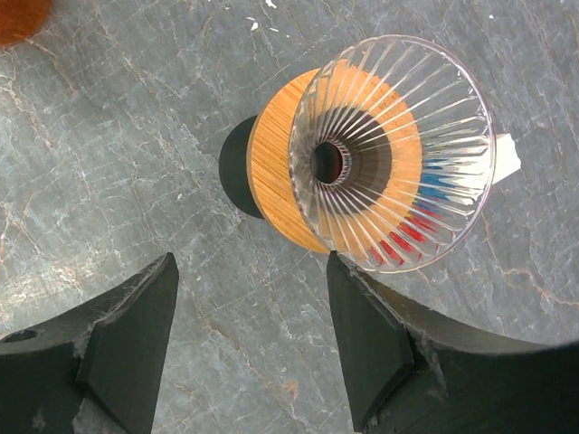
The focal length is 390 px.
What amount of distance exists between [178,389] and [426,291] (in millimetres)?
264

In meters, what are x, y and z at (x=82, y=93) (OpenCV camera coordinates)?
(-0.161, -0.097, 0.291)

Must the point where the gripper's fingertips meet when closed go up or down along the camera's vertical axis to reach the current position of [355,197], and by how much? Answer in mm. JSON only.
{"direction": "up", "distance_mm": 28}

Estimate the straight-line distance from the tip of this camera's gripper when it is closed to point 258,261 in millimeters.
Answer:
206

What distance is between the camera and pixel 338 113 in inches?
8.21

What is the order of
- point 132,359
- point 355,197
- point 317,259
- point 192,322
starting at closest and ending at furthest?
point 132,359
point 355,197
point 192,322
point 317,259

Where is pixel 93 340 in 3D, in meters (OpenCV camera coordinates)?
(-0.037, 0.023, 0.070)

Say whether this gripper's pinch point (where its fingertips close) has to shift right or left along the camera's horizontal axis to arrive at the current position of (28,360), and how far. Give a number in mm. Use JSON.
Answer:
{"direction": "left", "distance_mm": 20}

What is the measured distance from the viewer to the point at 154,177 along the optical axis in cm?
31.6

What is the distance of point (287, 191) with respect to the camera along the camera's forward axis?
0.202 m

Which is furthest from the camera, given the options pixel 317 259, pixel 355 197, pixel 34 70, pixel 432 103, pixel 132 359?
pixel 317 259

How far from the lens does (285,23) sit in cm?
34.1

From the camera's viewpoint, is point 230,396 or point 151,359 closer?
point 151,359

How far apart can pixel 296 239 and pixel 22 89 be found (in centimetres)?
24.1

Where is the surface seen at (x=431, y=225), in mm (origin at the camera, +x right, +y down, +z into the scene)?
(68, 4, 193)

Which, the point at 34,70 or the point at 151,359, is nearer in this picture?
the point at 151,359

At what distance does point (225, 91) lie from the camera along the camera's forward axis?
329 mm

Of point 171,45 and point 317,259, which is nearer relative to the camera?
point 171,45

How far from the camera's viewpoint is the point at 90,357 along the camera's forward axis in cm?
6.8

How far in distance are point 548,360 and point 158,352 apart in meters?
0.103

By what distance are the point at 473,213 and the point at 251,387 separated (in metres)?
0.271

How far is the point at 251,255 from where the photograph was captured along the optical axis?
35.1cm

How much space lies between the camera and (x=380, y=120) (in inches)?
8.46

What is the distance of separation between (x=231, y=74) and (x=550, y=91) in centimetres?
35.2

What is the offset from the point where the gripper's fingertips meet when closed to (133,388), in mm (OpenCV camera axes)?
(-24, 25, -56)

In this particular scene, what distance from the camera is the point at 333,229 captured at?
0.203m

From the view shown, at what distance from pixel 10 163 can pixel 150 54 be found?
5.41 inches
